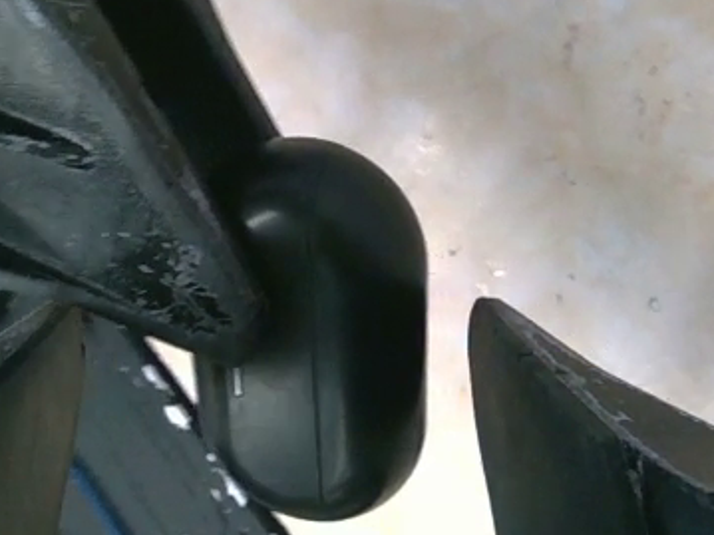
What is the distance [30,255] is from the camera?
131 mm

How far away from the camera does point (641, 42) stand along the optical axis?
19.7 centimetres

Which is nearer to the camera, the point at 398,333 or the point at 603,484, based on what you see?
the point at 603,484

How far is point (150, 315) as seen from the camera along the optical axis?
0.131 meters

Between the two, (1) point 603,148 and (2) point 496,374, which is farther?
(1) point 603,148

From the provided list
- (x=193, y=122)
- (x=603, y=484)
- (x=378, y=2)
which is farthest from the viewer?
(x=378, y=2)

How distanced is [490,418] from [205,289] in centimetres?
4.9

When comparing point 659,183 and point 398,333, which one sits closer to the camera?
point 398,333

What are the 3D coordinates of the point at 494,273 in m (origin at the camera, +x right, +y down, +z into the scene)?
(0.035, 0.001, 0.225)

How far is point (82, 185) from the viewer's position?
124 mm

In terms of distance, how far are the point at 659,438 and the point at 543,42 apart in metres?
0.137

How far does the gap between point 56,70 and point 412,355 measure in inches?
2.71

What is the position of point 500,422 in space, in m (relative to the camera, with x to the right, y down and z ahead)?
(0.021, 0.023, 0.133)

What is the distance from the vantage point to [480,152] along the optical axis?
224mm

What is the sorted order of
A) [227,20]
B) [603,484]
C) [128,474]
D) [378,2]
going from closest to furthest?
[603,484], [378,2], [227,20], [128,474]

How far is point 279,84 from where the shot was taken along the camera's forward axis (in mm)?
261

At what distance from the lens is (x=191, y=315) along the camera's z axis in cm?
12.9

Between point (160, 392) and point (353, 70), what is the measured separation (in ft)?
0.447

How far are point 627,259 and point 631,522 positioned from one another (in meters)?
0.128

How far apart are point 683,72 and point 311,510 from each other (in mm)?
125

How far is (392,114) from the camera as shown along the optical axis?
0.238m

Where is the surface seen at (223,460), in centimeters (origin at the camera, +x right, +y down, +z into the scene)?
(-2.3, 3.2, 14.7)

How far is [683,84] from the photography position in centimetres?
19.3
